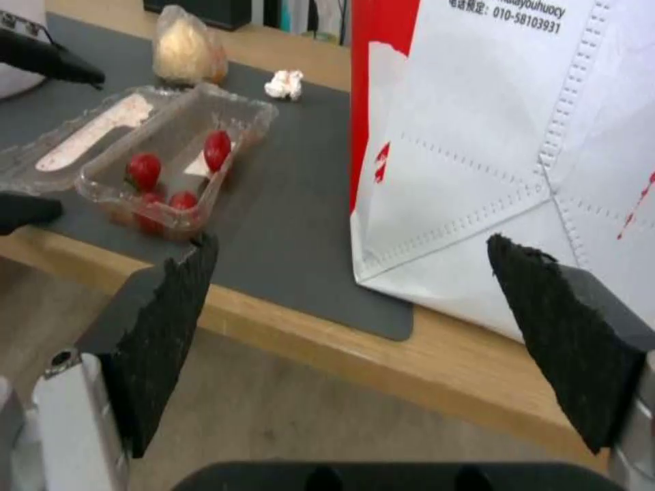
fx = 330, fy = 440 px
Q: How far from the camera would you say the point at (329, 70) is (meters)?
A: Maybe 0.633m.
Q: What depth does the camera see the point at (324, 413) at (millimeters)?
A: Estimated at 1087mm.
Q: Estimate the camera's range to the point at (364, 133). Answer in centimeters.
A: Depth: 24.7cm.
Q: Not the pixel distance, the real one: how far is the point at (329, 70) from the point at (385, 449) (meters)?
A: Somewhere around 0.859m.
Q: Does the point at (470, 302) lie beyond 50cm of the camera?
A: no
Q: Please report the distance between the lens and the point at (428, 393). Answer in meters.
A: Approximately 0.236m.
